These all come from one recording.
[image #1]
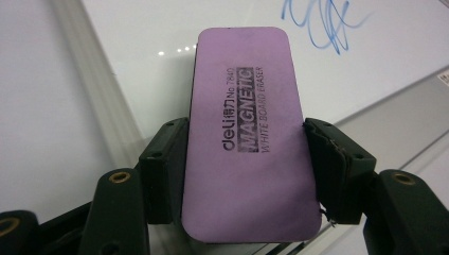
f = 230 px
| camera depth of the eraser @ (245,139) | 93 mm |
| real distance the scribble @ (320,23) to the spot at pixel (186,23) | 129 mm |
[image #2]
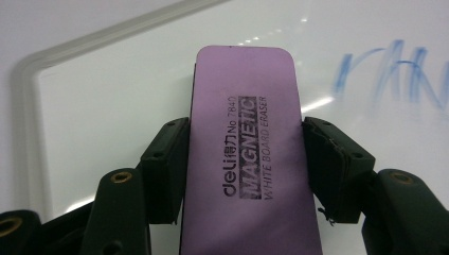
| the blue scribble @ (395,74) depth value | 145 mm |
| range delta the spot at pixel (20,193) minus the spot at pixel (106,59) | -36 mm |
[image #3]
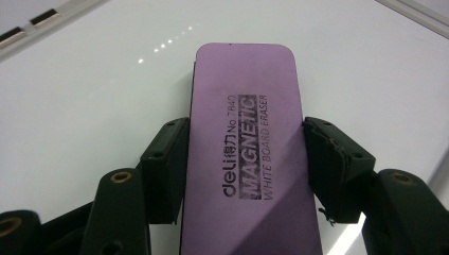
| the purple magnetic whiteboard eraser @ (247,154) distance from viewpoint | 85 mm |
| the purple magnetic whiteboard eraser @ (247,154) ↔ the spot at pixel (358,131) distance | 84 mm |
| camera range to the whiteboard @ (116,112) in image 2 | 145 mm |
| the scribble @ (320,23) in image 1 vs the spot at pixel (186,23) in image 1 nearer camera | the spot at pixel (186,23) in image 1 |
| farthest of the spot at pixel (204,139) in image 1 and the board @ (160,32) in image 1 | the board @ (160,32) in image 1 |
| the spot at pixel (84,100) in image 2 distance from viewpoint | 151 mm |
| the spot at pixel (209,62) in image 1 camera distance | 116 mm |
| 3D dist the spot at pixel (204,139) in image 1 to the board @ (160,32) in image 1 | 110 mm |
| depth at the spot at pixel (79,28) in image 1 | 149 mm |
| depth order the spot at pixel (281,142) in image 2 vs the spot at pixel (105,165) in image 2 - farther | the spot at pixel (105,165) in image 2 |
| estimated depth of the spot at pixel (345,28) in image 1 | 224 mm |
